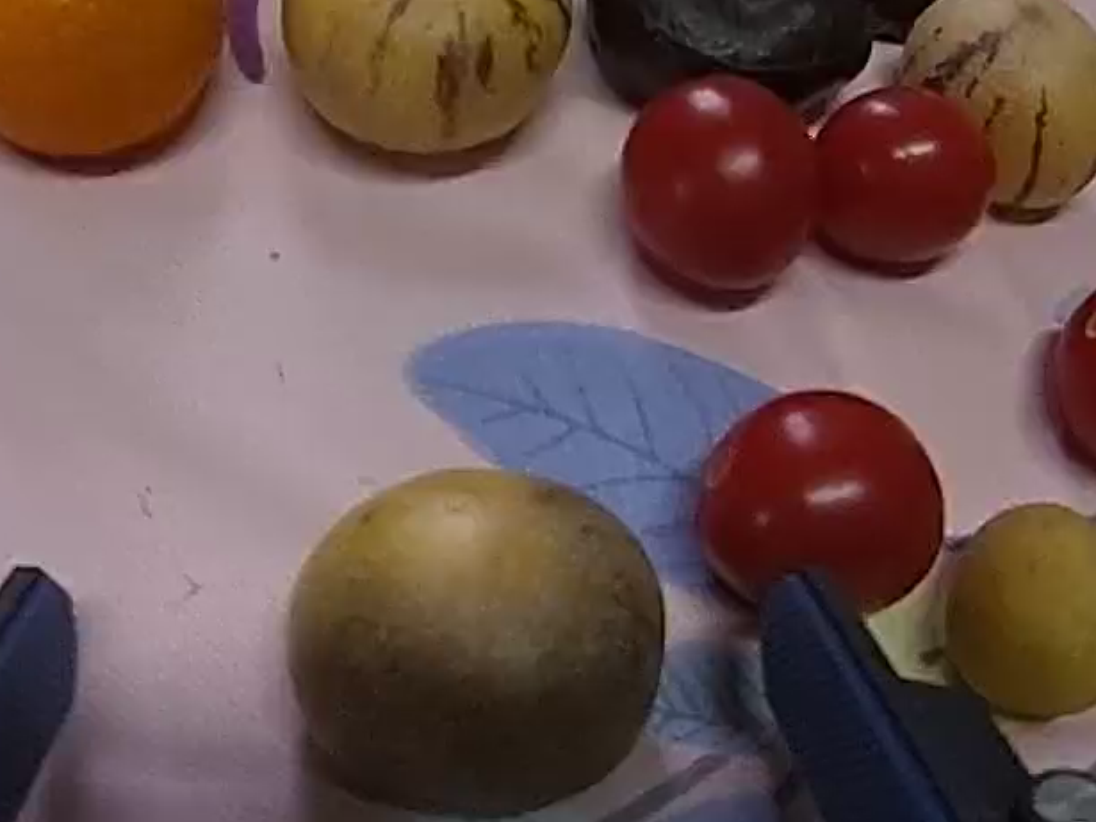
**Question:** Which of the tan round fruit at (x=473, y=637) or the small yellow fruit at (x=1039, y=612) would come nearer the other if slid leftward in the camera's view?
**Answer:** the small yellow fruit

**Question:** Is the small yellow fruit at (x=1039, y=612) lost if only the left half of the frame is kept?
**Answer:** yes

**Question:** To guard the tan round fruit at (x=473, y=637) against a sideways collision with the tomato at (x=822, y=500), on which side of the tan round fruit at (x=473, y=637) should a bumper go, left or right?
**Answer:** right

**Question:** Starting from the centre of the picture, which direction leads toward the tomato at (x=822, y=500), left or right?
**Answer:** right

